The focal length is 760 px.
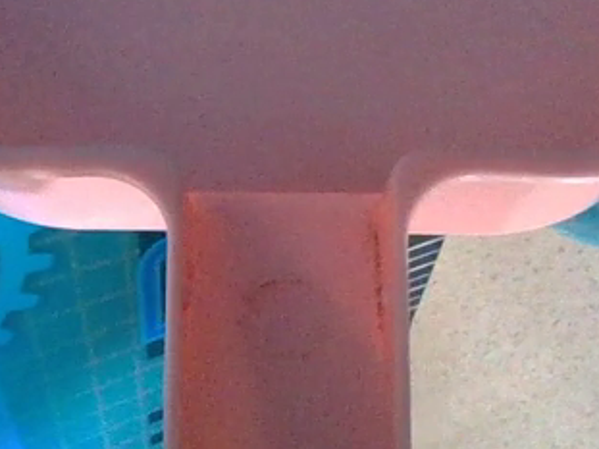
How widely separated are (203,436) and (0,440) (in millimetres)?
560

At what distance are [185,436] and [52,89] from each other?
0.07 metres

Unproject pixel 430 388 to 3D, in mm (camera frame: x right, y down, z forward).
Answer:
(139, 174, 807)

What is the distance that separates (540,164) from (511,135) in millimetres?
37

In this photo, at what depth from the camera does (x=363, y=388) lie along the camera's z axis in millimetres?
82

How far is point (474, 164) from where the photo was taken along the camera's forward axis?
0.08 m

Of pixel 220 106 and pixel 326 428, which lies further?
pixel 220 106

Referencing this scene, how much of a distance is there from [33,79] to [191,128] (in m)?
0.03

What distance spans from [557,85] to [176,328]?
0.253ft

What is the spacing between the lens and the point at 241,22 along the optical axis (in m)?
0.13

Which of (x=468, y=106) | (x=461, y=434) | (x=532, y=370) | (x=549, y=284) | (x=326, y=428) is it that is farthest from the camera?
(x=461, y=434)

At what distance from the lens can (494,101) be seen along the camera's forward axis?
0.404 ft

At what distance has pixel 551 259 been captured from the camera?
58.4cm

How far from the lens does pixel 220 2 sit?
0.13 metres

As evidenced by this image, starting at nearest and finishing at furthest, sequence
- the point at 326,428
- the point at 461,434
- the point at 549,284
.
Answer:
the point at 326,428 → the point at 549,284 → the point at 461,434

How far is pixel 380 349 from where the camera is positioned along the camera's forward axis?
8.4 centimetres

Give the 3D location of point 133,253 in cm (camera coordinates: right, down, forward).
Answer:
(-11.0, 1.9, 49.8)

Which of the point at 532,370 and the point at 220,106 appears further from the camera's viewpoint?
the point at 532,370

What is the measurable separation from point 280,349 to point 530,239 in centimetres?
54.3

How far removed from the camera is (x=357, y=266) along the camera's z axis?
0.09m

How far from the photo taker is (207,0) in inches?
5.09

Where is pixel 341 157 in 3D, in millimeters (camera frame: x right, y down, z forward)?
(7, -11, 122)

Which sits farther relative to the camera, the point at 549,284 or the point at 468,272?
the point at 468,272
